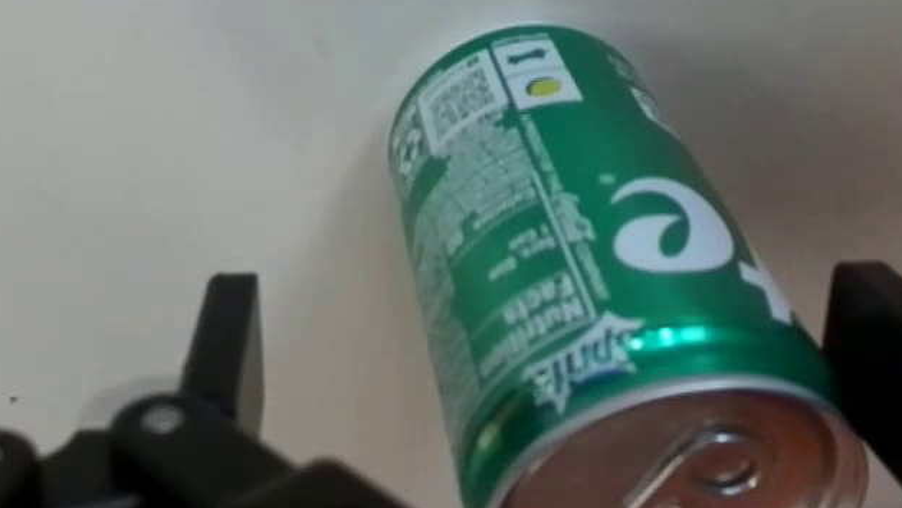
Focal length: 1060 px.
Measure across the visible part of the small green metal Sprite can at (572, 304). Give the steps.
Actual span ≈ 5.0 cm
Edges: (427, 336), (759, 264)
Span in pixels = sqrt((759 - 427)^2 + (336 - 264)^2) = 340 px
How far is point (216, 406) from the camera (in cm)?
12.5
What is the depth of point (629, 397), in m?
0.132
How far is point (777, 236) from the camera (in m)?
0.234
